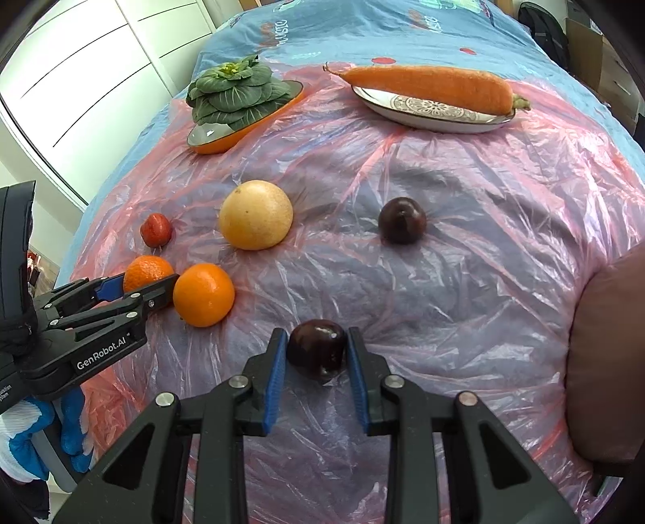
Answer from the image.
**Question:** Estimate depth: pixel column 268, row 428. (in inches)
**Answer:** Its depth is about 2.6 in.

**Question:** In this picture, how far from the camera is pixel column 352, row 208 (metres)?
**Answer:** The depth is 0.154 m.

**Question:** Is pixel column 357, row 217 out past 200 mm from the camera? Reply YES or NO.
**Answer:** NO.

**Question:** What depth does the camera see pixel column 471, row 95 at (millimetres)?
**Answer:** 159 mm from the camera.

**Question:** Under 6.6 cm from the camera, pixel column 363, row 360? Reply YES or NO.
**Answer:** NO.

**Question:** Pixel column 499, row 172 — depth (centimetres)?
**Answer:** Somewhere near 12.7 cm.

